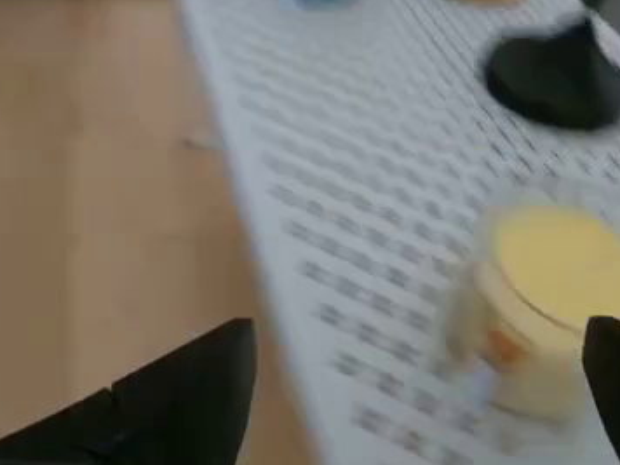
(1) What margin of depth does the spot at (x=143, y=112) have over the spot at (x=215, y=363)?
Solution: 33.1 centimetres.
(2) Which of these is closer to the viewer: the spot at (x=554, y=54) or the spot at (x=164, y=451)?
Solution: The spot at (x=164, y=451).
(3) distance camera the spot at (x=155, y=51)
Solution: 46.8 centimetres.
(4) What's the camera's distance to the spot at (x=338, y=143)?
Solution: 20.6 centimetres.
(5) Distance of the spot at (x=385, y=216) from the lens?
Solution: 18.5 centimetres.
